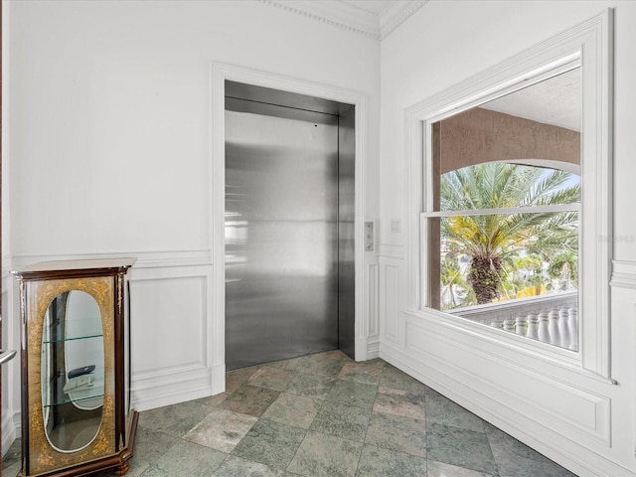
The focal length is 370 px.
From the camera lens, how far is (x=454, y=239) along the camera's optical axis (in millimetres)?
2674

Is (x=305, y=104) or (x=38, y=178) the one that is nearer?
(x=38, y=178)

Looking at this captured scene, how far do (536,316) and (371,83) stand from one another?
2.26 metres

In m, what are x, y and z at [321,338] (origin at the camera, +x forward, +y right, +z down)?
(3.40, 0.03, 0.93)

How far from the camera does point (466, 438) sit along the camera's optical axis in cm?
208

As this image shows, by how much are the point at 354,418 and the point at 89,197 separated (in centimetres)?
213

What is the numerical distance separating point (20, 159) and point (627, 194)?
3.12m

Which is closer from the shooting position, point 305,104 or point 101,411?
point 101,411

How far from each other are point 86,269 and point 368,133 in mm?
2365

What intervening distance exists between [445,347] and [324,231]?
1.42 metres

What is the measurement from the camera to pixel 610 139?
169 cm

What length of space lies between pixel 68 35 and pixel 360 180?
7.26 feet

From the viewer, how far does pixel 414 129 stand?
2891mm

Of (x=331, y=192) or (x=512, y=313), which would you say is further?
(x=331, y=192)

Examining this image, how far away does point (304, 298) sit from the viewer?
3.30 meters

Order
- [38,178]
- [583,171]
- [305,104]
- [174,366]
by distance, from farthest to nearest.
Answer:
1. [305,104]
2. [174,366]
3. [38,178]
4. [583,171]

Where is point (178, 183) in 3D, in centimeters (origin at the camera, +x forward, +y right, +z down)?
(249, -95, -37)

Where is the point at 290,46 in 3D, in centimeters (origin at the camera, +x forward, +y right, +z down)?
(287, -21, -150)

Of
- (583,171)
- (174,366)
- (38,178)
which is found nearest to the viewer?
(583,171)

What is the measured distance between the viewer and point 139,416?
233cm

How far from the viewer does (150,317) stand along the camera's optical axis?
8.02 ft

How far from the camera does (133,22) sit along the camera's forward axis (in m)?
2.36

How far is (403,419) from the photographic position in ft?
7.46
